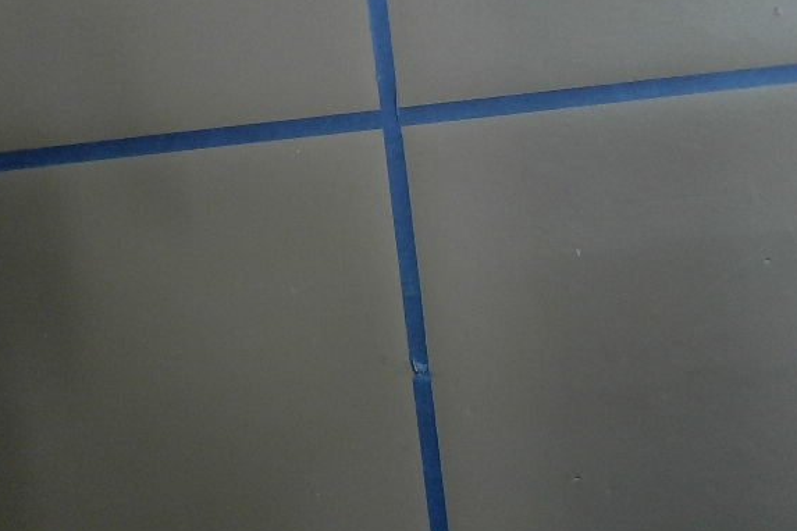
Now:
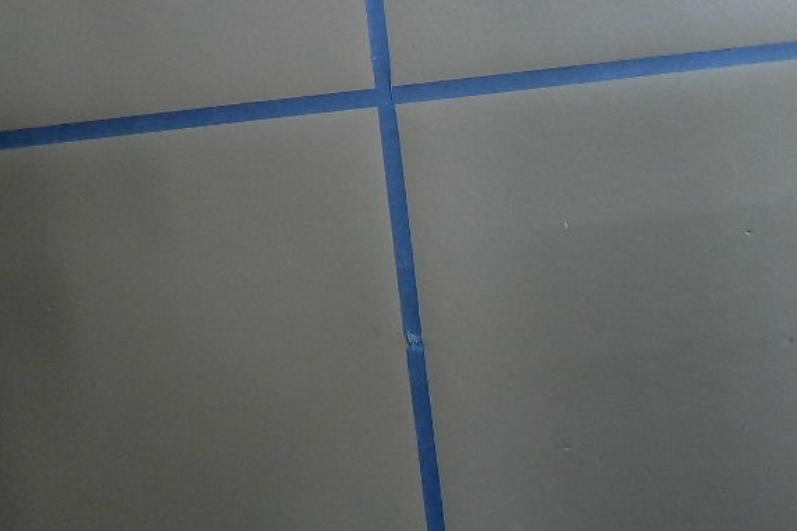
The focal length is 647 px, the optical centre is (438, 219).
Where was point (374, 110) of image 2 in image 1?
[380, 132]
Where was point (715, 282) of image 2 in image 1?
[732, 312]
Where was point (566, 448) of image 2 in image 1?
[576, 479]
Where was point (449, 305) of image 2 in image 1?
[457, 333]
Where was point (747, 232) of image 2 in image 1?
[766, 260]
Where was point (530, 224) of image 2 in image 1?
[541, 251]
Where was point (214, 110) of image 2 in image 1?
[214, 132]
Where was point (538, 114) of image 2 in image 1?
[551, 137]
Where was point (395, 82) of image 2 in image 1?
[401, 103]
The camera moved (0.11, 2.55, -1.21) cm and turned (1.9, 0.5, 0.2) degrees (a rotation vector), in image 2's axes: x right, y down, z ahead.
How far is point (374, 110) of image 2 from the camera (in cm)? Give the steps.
Match in image 1: (380, 132)
Lens distortion: small
Corrected for the turn = (380, 132) rotated by (-1.9, -0.5, -0.2) degrees = (374, 154)
Shift in y = 154 - 110 = 44 px
Pixels from centre = 154 - 219 = -65 px
Depth = (focal length · move down - pixels from centre · move ahead) / shift = (647 · 2.55 - (-65) · (-1.21)) / 44 = (1649.85 - 78.65) / 44 = 1571.2 / 44 = 35.7 cm
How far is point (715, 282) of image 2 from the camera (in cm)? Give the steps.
Match in image 1: (732, 312)
Lens distortion: small
Corrected for the turn = (732, 312) rotated by (-1.9, -0.5, -0.2) degrees = (727, 333)
Shift in y = 333 - 282 = 51 px
Pixels from centre = 333 - 219 = 114 px
Depth = (focal length · move down - pixels from centre · move ahead) / shift = (647 · 2.55 - 114 · (-1.21)) / 51 = (1649.85 - (-137.94)) / 51 = 1787.79 / 51 = 35.1 cm
